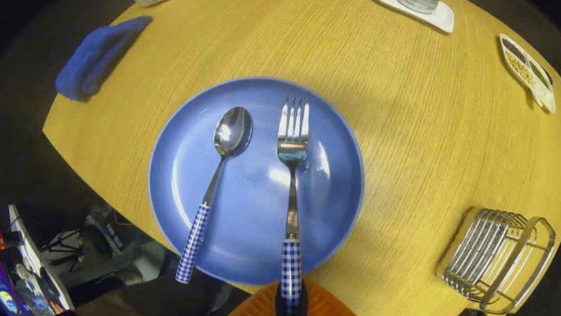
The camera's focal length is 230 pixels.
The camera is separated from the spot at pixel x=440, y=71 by 20.7 cm.
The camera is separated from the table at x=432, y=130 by 20.0 cm.
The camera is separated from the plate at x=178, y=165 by 22.0 cm.
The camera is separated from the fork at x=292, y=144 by 19.0 cm.
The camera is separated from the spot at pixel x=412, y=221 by 19.1 cm.
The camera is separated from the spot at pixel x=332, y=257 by 19.8 cm.
